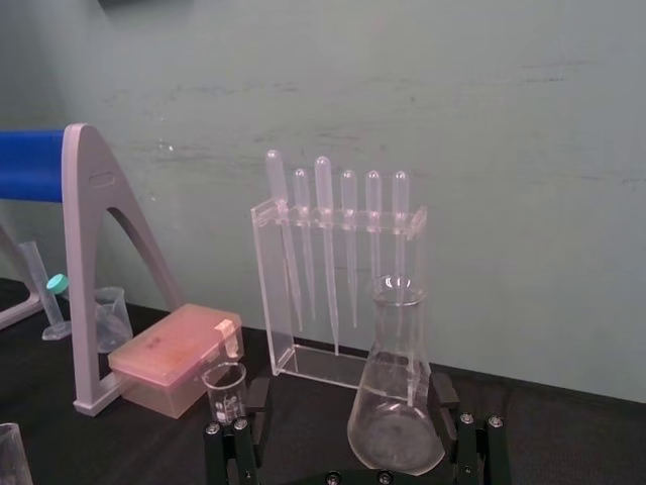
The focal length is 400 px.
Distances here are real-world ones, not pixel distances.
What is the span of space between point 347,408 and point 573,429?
0.200 m

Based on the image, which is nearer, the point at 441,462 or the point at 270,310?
the point at 441,462

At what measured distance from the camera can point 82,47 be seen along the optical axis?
0.806 meters

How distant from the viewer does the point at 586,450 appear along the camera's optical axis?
0.326m

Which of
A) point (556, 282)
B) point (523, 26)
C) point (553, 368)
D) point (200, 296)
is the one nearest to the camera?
point (523, 26)

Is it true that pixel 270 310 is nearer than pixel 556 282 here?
Yes

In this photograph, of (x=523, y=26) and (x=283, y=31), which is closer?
(x=523, y=26)

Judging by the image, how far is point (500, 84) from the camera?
539 millimetres

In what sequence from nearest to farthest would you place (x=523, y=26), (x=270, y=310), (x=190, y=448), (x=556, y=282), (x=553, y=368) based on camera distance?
(x=190, y=448)
(x=270, y=310)
(x=523, y=26)
(x=556, y=282)
(x=553, y=368)

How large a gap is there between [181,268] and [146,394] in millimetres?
568

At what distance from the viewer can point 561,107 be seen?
0.520m

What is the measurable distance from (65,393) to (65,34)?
0.752m

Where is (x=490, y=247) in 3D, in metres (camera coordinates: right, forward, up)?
(0.257, 0.624, 0.003)

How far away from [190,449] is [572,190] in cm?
56.8

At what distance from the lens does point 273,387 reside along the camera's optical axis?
1.382ft

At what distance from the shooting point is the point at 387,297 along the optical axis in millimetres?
284

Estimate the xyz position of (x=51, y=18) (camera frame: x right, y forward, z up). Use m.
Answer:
(-0.563, 0.808, 0.471)

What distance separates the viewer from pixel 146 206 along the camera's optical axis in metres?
0.897

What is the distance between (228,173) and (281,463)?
0.570m

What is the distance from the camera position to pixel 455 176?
606 mm

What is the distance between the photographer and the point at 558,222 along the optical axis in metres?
0.571

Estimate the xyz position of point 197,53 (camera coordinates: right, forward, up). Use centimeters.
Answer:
(-23.2, 70.5, 35.0)

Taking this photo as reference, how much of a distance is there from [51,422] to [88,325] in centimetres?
10.8
